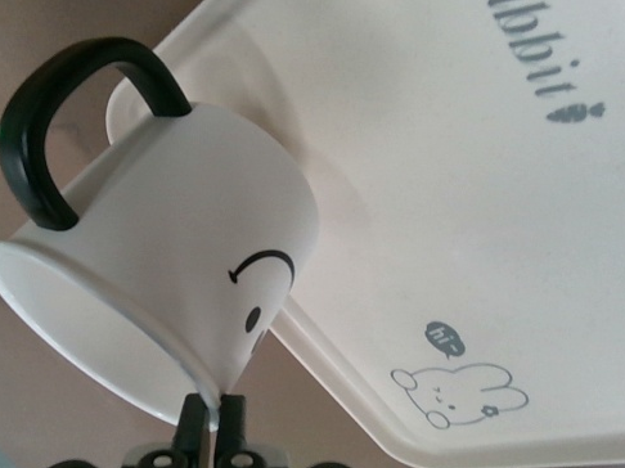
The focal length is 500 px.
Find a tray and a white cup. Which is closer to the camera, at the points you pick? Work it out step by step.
Tray: pixel (454, 89), depth ≈ 18.4 cm
White cup: pixel (154, 271), depth ≈ 13.3 cm
Depths: 13.3 < 18.4
Closer: white cup
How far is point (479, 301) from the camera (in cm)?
24.1
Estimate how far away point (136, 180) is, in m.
0.14
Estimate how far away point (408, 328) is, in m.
0.27
